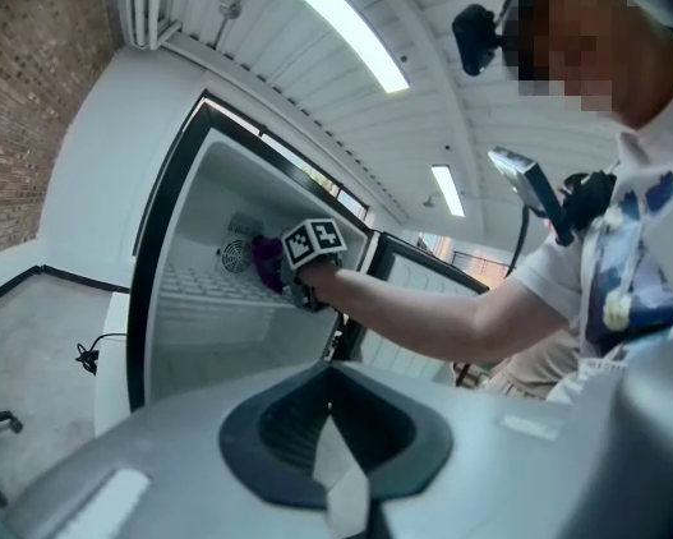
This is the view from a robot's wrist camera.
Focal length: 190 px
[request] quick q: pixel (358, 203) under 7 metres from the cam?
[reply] Yes.
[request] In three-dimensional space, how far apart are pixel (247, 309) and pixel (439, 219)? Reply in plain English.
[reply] It's about 4.24 metres.
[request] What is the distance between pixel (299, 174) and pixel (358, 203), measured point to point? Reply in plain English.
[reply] Somewhere around 3.69 metres.
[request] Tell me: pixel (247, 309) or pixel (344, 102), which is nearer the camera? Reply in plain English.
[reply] Pixel (247, 309), I think.
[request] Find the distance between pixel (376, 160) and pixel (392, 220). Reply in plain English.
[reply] Estimated: 1.66 metres.
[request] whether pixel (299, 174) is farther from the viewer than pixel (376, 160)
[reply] No.
